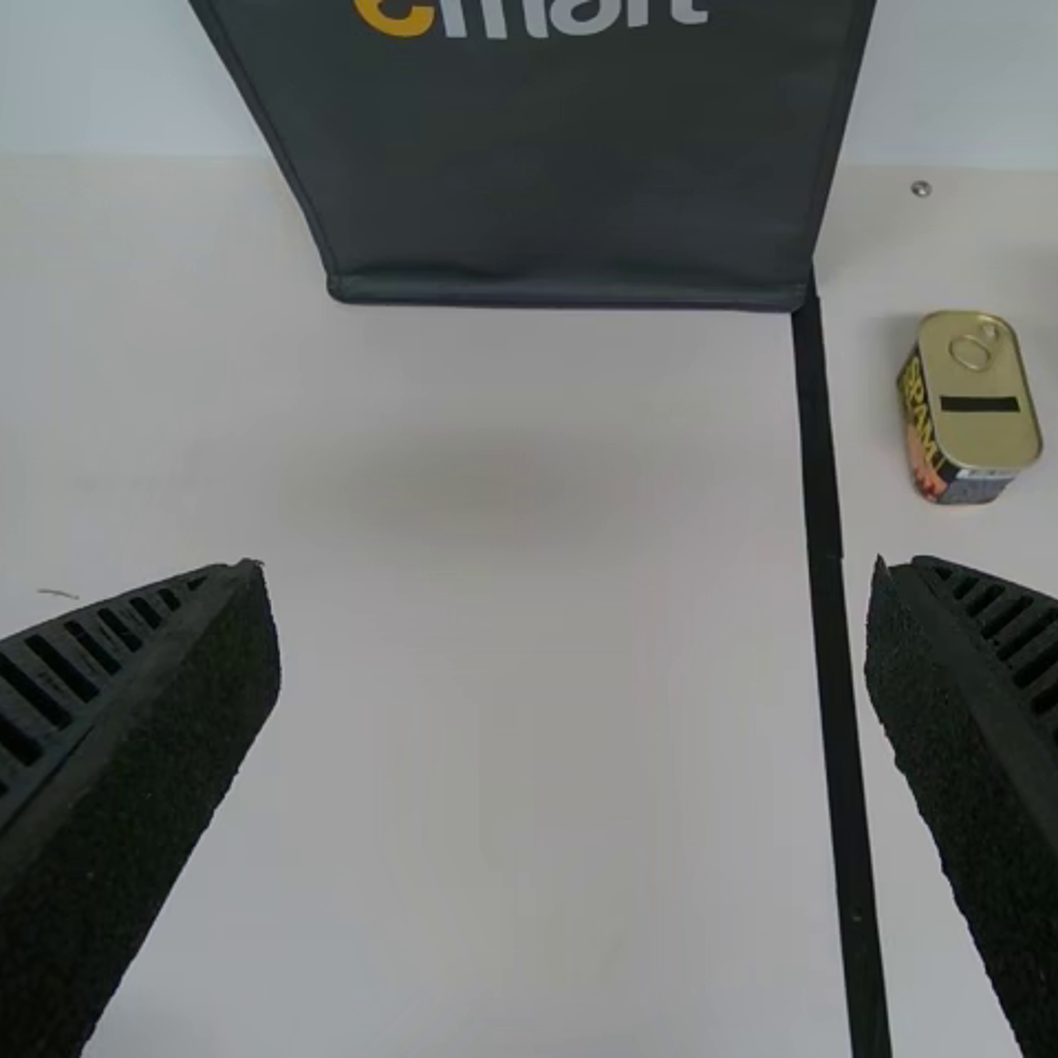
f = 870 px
Operator: What would you say the width of the Spam can at (968,406) is, in m? Roughly is fine.
Robot: 0.07
Operator: Give me the depth of the Spam can at (968,406). Report lengths in m. Roughly is fine.
Robot: 0.46
Operator: What's the 3D distance the bag at (483,153) to the Spam can at (968,406), in m? Roughly is fine.
Robot: 0.29
